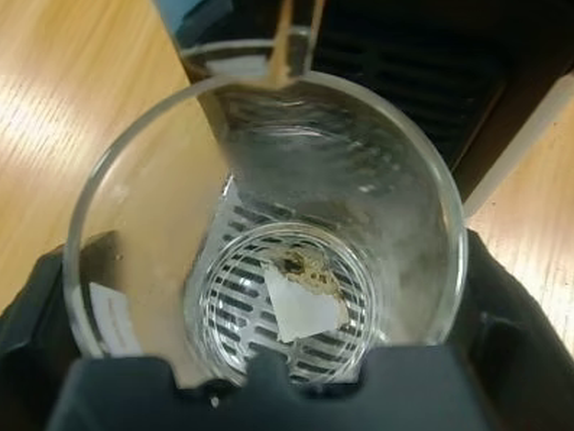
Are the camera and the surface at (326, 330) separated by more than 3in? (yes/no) Yes.
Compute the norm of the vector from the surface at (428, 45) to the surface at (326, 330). About 9.3cm apart.
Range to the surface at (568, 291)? Roughly 17.3cm.
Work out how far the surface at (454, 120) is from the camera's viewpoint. About 9.7cm.
